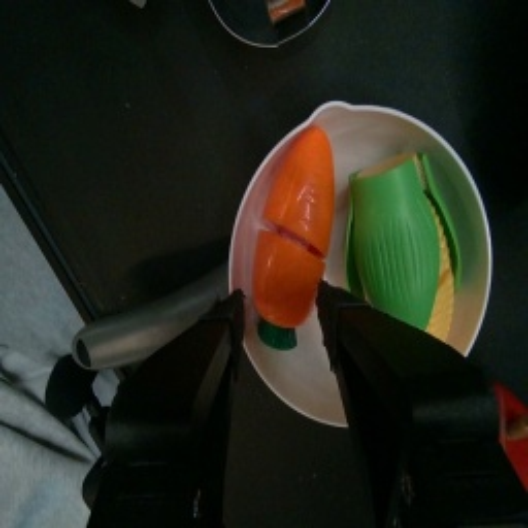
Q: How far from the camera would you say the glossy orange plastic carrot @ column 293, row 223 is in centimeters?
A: 15.2 cm
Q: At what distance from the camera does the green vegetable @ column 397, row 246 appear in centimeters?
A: 13.5 cm
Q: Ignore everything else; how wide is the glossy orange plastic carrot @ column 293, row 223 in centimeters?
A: 3.2 cm
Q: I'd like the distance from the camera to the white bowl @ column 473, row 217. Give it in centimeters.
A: 13.6 cm
